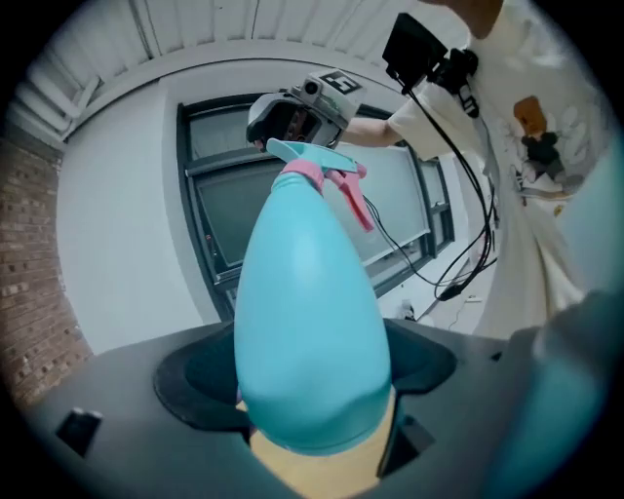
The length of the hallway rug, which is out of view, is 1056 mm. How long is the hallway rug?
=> 1056 mm
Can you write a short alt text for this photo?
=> A fisheye view of a turquoise spray bottle with a pink trigger in front of a gripper, with a person holding a device behind it.
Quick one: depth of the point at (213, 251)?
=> Approximately 1.02 m
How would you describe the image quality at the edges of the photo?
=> The edges are curved by a wide fisheye lens and fade to black at the corners.
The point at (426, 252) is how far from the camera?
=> Approximately 1.91 m
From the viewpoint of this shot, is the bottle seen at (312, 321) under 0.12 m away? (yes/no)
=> Yes
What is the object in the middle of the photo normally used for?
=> It is normally used for spraying liquid, such as water or a cleaning product.
